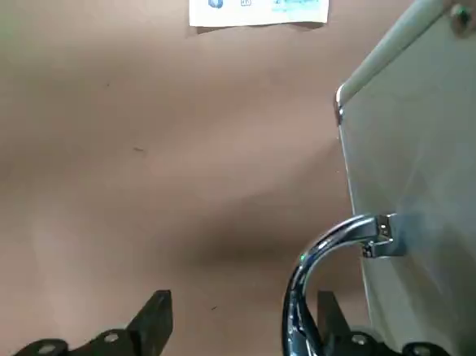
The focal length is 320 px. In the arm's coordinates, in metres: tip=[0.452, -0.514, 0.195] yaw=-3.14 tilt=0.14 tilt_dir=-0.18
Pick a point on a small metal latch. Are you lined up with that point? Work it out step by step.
Small metal latch: pixel (469, 14)
Going straight down, the gripper lands at: (281, 227)
Error right in the image: about 0.074 m
Error up in the image: about 0.109 m
Image right, in the arm's axes = (cos(yaw), sin(yaw)) = (cos(-3.14), sin(-3.14)) = (-1.000, -0.002)
Image up, in the arm's axes = (-sin(yaw), cos(yaw)) = (0.002, -1.000)
Move = error right * image right + error up * image up = 0.074 * (-1.000, -0.002) + 0.109 * (0.002, -1.000) = (-0.074, -0.109) m
Goal = tip + move = (0.452, -0.514) + (-0.074, -0.109) = (0.378, -0.623) m
Distance to move = sqrt((-0.074)^2 + (-0.109)^2) = 0.132 m
Lined up (within 0.02 m)? 0.132 >= 0.02, so no
